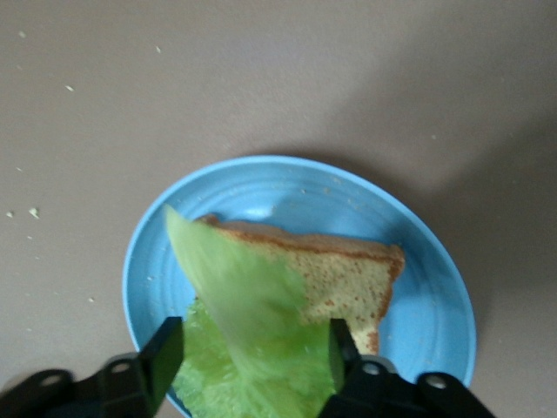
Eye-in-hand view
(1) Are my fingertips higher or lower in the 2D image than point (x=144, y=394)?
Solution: higher
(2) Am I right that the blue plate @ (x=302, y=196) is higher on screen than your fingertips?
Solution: yes
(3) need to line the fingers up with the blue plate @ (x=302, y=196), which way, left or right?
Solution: right
